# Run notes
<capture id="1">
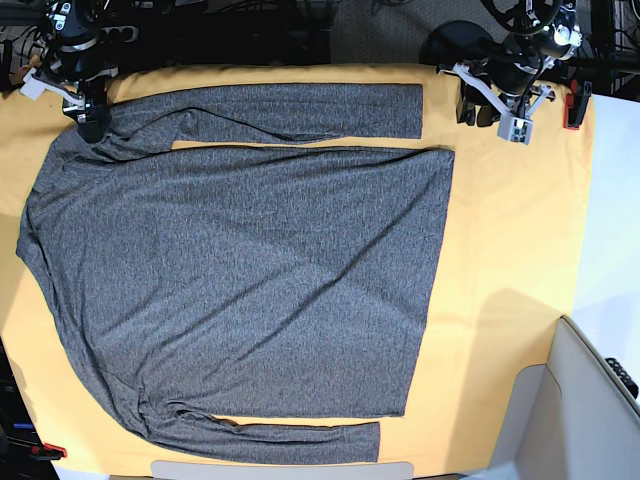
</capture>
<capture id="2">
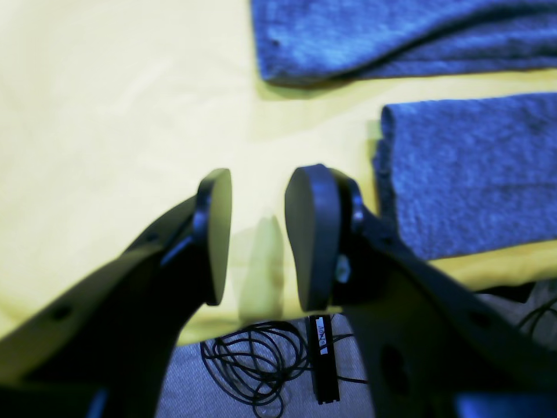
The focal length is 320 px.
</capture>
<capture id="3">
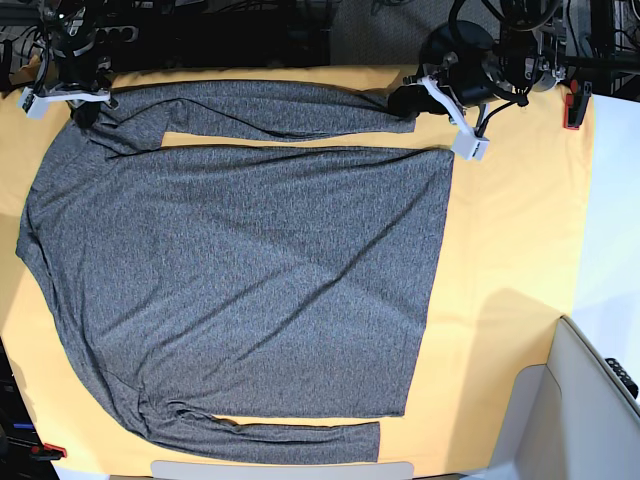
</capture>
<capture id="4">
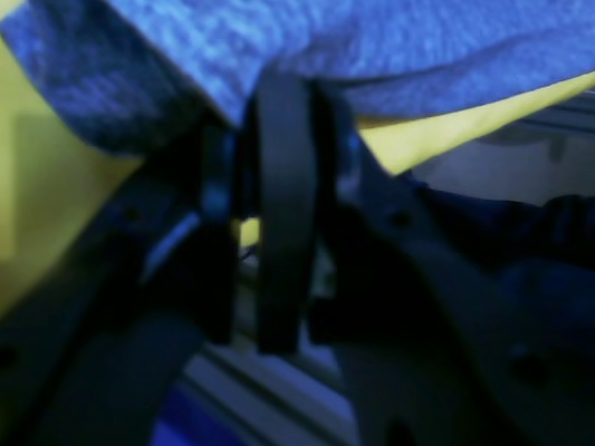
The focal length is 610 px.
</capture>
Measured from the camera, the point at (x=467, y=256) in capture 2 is 6.5 inches away.
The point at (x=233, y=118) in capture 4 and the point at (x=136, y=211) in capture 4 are 0.9 inches apart.
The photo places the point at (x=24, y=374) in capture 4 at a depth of 2.4 inches.
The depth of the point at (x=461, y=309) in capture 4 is 2.8 inches.
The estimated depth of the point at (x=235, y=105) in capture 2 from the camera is 6.1 inches.
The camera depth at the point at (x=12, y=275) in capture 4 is 5.1 inches.
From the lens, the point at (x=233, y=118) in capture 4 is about 3.9 inches away.
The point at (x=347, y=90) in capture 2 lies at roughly 6.4 inches from the camera.
